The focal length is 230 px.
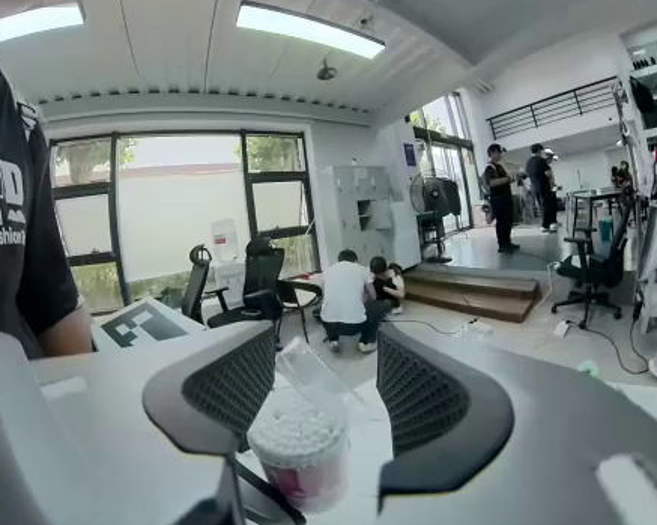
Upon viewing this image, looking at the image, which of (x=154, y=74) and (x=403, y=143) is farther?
(x=403, y=143)

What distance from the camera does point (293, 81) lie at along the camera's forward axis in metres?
2.138

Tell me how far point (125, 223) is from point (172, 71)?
181.3cm

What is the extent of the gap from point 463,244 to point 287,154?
3.551 meters

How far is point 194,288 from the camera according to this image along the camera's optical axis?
5.337 ft

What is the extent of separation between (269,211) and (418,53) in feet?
9.084

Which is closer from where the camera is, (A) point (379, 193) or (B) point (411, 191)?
(A) point (379, 193)

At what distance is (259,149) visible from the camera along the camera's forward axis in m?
2.839

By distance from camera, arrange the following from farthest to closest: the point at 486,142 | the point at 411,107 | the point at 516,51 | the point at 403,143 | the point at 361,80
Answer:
the point at 486,142 → the point at 403,143 → the point at 411,107 → the point at 361,80 → the point at 516,51

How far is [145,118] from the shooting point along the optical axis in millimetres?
1811

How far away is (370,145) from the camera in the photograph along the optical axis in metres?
3.423

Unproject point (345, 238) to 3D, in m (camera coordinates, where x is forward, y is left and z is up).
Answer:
(2.838, -0.209, 0.299)

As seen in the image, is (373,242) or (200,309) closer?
(200,309)

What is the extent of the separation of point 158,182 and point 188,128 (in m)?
0.794

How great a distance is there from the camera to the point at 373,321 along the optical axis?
1.979 meters

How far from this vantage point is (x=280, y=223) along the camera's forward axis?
3.185 metres

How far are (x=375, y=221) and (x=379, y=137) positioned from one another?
1701mm

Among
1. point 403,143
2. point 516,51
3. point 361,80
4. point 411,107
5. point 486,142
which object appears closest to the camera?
point 516,51

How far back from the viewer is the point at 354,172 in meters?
2.800

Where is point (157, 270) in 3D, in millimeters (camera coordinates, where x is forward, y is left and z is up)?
(2425, 2084, -174)

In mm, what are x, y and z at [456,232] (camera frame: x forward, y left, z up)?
(4935, -3043, 622)

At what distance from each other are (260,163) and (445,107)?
5159mm

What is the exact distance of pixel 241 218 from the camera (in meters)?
2.849
